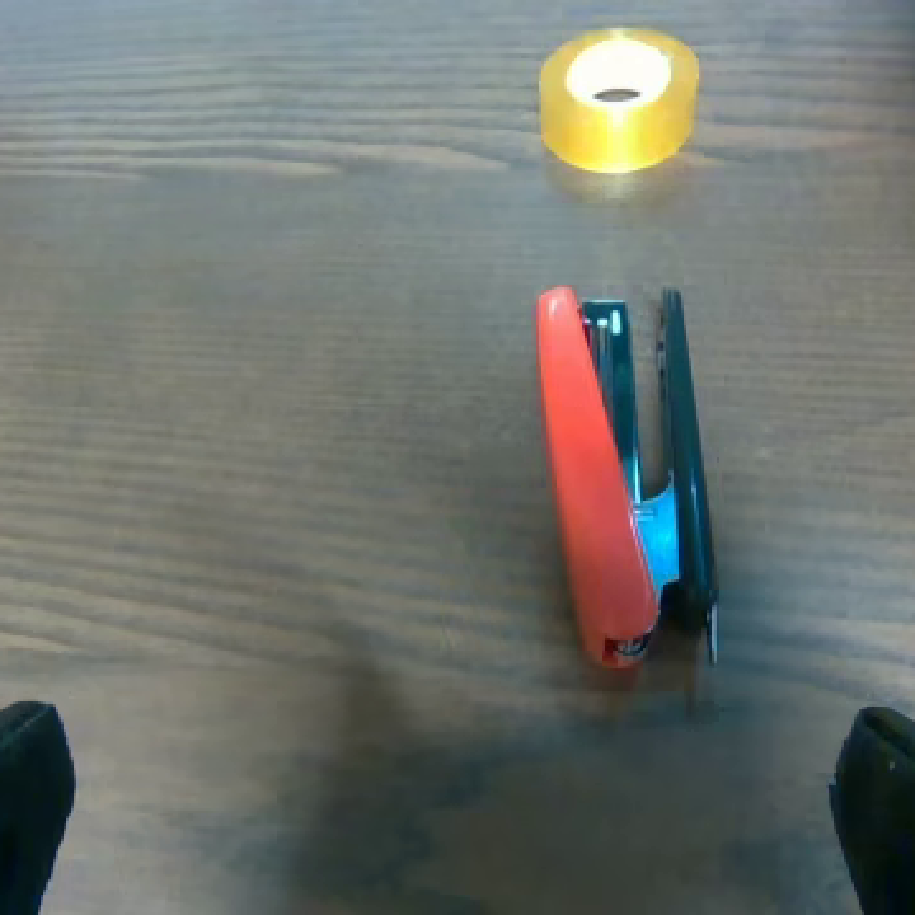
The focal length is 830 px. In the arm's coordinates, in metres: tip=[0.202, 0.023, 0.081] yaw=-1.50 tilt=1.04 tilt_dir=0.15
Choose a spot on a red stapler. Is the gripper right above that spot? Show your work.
Red stapler: pixel (618, 476)
Spot straight below the gripper: (492, 859)
Offset right in the image ≈ 0.032 m
Offset up in the image ≈ 0.076 m
Image right, in the arm's axes = (cos(yaw), sin(yaw)) = (cos(-1.50), sin(-1.50)) = (0.071, -0.997)
Image up, in the arm's axes = (-sin(yaw), cos(yaw)) = (0.997, 0.071)
Move = offset right * image right + offset up * image up = 0.032 * (0.071, -0.997) + 0.076 * (0.997, 0.071) = (0.078, -0.027) m
Goal = tip + move = (0.202, 0.023) + (0.078, -0.027) = (0.280, -0.004) m
Length of the move = sqrt(0.078^2 + (-0.027)^2) = 0.083 m
Lined up (within 0.02 m)? 0.083 >= 0.02, so no
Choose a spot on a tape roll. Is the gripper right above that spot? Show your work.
Tape roll: pixel (618, 100)
Spot straight below the gripper: (492, 859)
Offset right in the image ≈ 0.048 m
Offset up in the image ≈ 0.229 m
Image right, in the arm's axes = (cos(yaw), sin(yaw)) = (cos(-1.50), sin(-1.50)) = (0.071, -0.997)
Image up, in the arm's axes = (-sin(yaw), cos(yaw)) = (0.997, 0.071)
Move = offset right * image right + offset up * image up = 0.048 * (0.071, -0.997) + 0.229 * (0.997, 0.071) = (0.232, -0.032) m
Goal = tip + move = (0.202, 0.023) + (0.232, -0.032) = (0.434, -0.009) m
Length of the move = sqrt(0.232^2 + (-0.032)^2) = 0.234 m
Lined up (within 0.02 m)? 0.234 >= 0.02, so no
